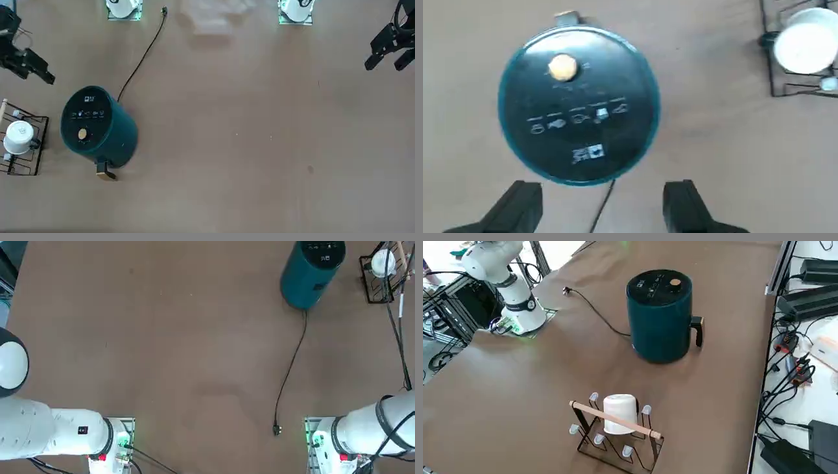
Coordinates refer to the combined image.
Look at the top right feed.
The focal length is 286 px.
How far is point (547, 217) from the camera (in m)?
0.661
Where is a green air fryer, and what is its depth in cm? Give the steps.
Location: (577, 103)
Opposite edges: (518, 51), (640, 159)
Size in the image = sqrt((640 - 518)^2 + (159 - 51)^2) = 163 px
Real size ≈ 20.9 cm
Depth = focal length * real size / size in the image = 286 * 20.9 / 163 = 36.7 cm
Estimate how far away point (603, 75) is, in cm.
35.8
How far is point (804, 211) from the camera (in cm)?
64.4
